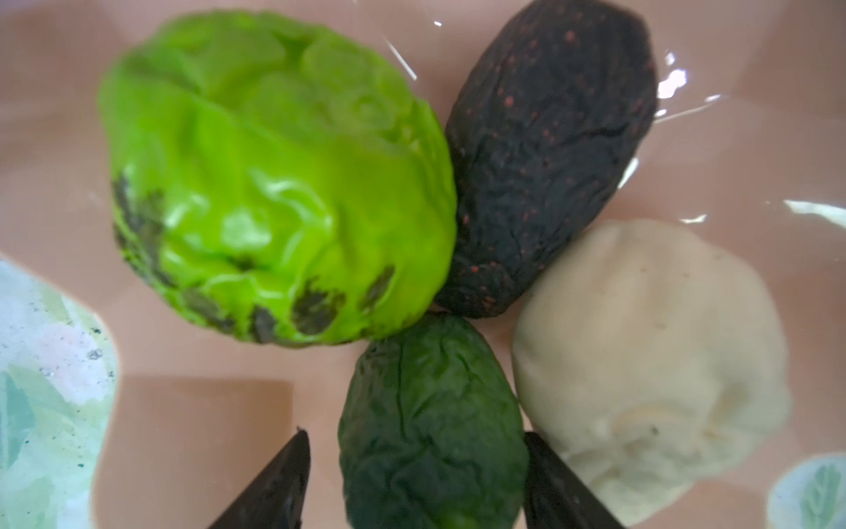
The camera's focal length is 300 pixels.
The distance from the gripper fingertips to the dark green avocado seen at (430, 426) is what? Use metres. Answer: 0.028 m from the fingertips.
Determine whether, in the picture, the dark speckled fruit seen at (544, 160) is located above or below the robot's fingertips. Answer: In the picture, the dark speckled fruit seen at (544, 160) is above the robot's fingertips.
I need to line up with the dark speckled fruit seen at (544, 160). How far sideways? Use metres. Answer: Close to 0.029 m to the right.
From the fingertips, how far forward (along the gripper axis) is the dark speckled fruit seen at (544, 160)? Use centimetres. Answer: About 1.0 cm, forward only.
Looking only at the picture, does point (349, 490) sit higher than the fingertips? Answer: No.
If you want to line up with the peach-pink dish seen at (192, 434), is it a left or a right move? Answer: I'm going with left.
